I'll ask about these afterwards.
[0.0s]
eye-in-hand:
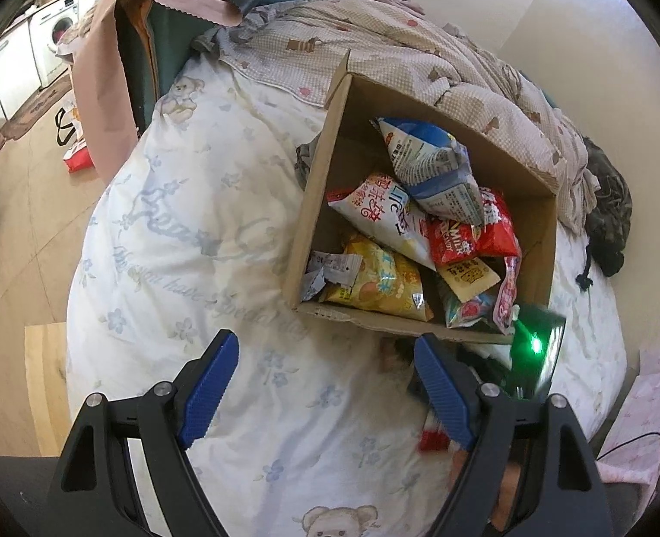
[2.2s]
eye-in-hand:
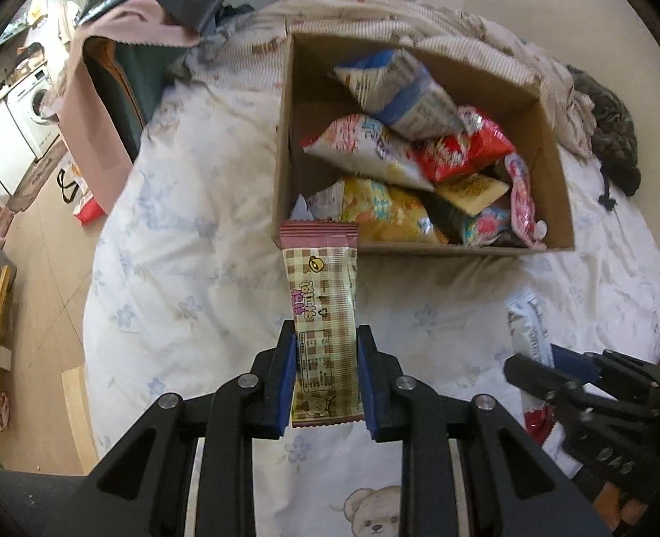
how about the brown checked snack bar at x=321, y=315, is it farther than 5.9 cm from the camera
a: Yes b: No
a
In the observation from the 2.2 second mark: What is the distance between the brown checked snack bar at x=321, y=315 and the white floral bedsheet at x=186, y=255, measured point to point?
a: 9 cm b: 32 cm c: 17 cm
c
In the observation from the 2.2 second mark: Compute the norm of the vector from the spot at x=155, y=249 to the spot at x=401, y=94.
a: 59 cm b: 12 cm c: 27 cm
c
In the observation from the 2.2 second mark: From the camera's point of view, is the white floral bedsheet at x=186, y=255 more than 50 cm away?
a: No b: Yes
a
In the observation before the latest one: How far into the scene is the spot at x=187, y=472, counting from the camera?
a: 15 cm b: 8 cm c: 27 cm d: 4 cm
d
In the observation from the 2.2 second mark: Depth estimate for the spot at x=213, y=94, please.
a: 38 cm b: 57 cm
a
